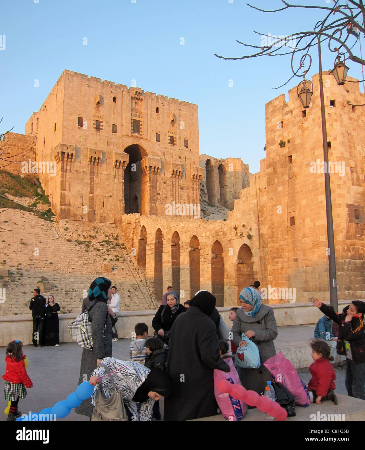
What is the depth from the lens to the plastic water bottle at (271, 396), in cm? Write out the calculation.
Edge pixels: (269, 381), (269, 420)
Real span across the line of sight ~ 35.3 cm
Span in pixels = 420 - 381 = 39 px
Focal length ~ 390 px
Depth = focal length * real span / span in pixels = 390 * 35.3 / 39 = 353.0 cm
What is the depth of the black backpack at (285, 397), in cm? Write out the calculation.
Edge pixels: (272, 384), (295, 412)
Real span across the line of sight ~ 32.8 cm
Span in pixels = sqrt((295 - 272)**2 + (412 - 384)**2) = 36 px
Depth = focal length * real span / span in pixels = 390 * 32.8 / 36 = 355.3 cm
